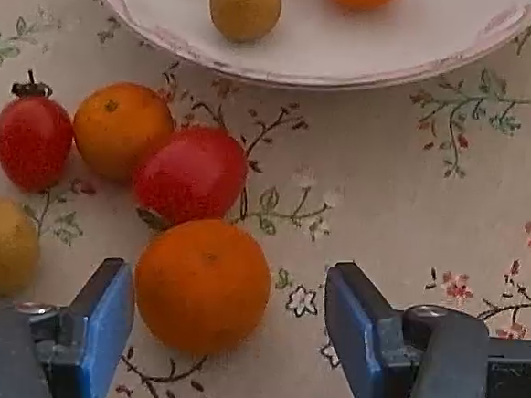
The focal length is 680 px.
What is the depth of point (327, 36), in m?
0.239
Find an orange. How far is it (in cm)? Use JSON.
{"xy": [203, 282], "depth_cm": 16.6}
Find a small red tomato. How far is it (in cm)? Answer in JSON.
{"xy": [30, 130], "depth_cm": 20.6}
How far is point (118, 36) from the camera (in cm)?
26.1
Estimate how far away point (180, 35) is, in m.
0.233
